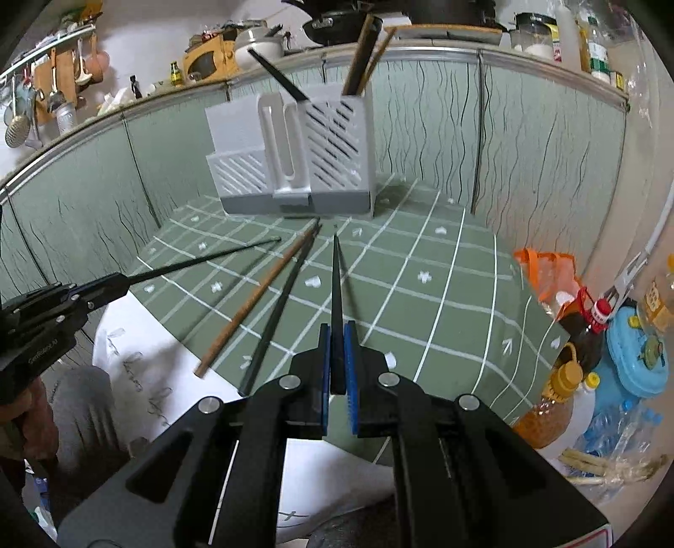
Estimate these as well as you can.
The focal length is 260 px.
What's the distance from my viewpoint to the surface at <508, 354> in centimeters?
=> 17.4 cm
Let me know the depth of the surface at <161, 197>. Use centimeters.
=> 72.2 cm
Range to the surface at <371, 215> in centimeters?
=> 34.4 cm
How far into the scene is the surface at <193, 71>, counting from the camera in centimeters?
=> 92.4 cm
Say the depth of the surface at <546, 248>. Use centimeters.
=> 56.8 cm
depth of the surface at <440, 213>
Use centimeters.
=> 34.4 cm
